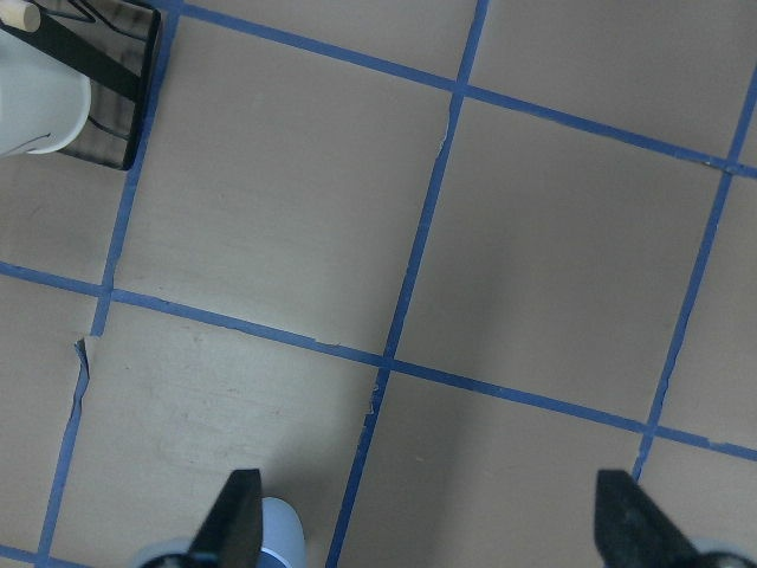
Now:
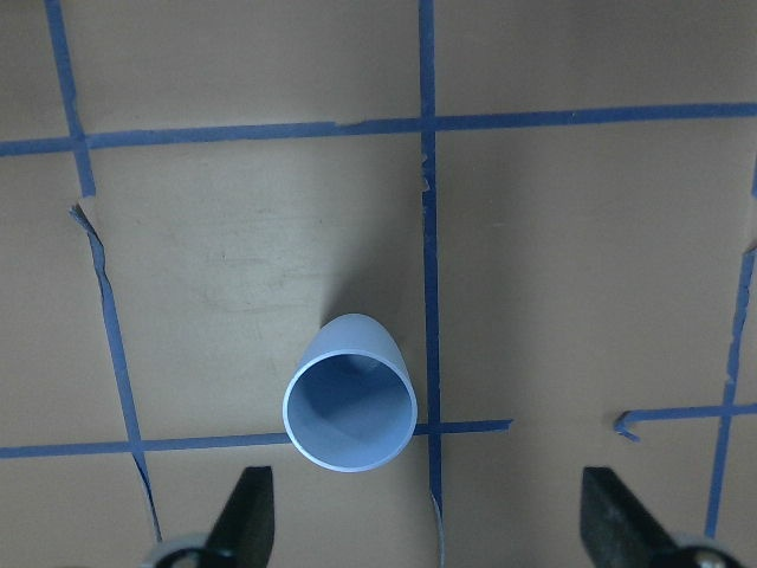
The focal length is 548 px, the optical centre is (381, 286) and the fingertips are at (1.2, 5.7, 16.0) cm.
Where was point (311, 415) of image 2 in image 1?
out of view
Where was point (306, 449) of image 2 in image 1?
out of view
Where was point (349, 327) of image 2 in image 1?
[269, 511]
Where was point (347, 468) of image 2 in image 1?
out of view
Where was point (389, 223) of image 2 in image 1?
[332, 430]
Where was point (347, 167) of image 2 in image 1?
[312, 376]
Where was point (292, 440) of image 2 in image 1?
out of view
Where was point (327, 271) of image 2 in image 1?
[267, 455]
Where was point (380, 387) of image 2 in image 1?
out of view
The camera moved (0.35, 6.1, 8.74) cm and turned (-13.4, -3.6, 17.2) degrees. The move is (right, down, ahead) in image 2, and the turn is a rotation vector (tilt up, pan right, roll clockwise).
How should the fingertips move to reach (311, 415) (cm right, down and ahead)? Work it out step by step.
Same point in image 1: out of view, so can't triangulate
Depth by eye ≈ 36.1 cm
Right of the camera = (x − centre x) × depth ÷ focal length = (311 − 381) × 36.1 ÷ 548 = -4.6 cm
Down from the camera = (y − centre y) × depth ÷ focal length = (415 − 286) × 36.1 ÷ 548 = 8.5 cm
From the fingertips = (right, down, depth) − fingertips = (-4.6, 8.5, 36.1) − (1.2, 5.7, 16.0) = (-5.8, 2.8, 20.1) cm
Is that point where the fingertips would close? no
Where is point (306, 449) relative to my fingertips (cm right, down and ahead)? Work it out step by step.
Same point in image 1: out of view, so can't triangulate
Depth by eye ≈ 33.0 cm
Right of the camera = (x − centre x) × depth ÷ focal length = (306 − 381) × 33.0 ÷ 548 = -4.5 cm
Down from the camera = (y − centre y) × depth ÷ focal length = (449 − 286) × 33.0 ÷ 548 = 9.8 cm
From the fingertips = (right, down, depth) − fingertips = (-4.5, 9.8, 33.0) − (1.2, 5.7, 16.0) = (-5.7, 4.1, 17.0) cm
Is that point where the fingertips would close? no
